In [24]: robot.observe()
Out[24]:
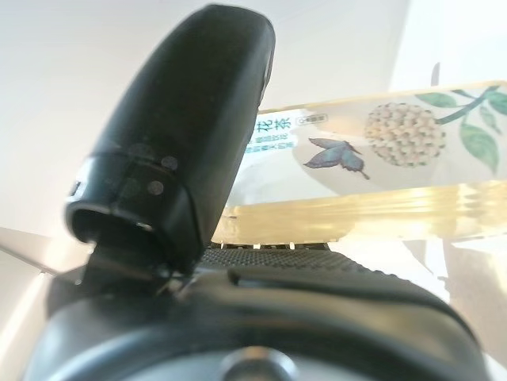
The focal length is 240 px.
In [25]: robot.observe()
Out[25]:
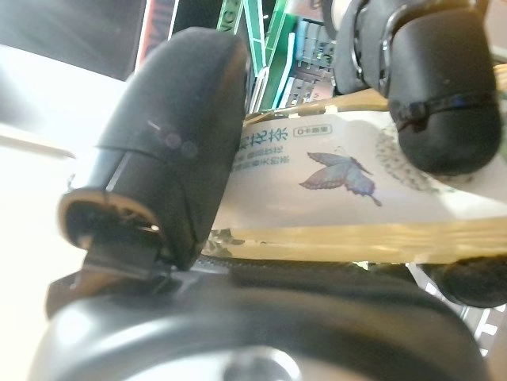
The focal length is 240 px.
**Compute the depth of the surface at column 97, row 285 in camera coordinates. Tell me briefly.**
5.4 cm.

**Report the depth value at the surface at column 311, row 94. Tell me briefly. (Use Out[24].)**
21.5 cm or so.

